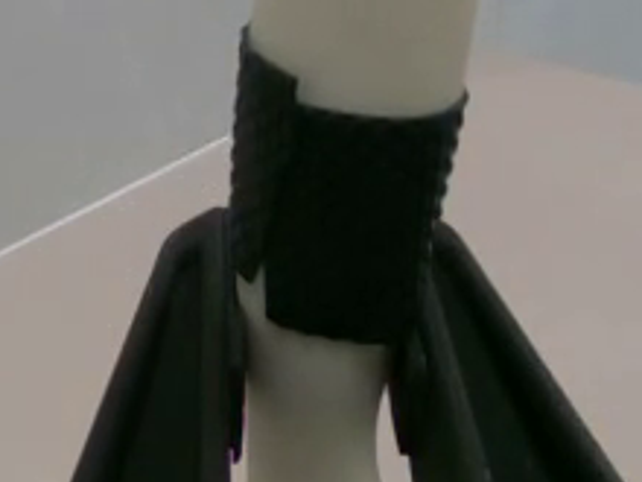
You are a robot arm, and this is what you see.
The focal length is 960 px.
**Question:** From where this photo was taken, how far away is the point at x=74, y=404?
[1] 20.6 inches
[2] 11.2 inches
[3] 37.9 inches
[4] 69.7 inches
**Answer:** 1

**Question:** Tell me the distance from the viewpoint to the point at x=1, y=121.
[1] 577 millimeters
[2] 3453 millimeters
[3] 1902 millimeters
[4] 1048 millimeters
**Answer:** 1

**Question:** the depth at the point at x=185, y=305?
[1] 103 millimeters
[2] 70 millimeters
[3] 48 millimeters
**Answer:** 1

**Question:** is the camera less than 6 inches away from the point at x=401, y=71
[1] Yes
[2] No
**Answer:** 1

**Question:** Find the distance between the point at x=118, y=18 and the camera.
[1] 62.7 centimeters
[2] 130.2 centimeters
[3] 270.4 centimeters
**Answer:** 1

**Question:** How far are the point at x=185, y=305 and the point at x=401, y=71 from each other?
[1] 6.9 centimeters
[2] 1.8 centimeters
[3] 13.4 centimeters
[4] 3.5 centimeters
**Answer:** 4

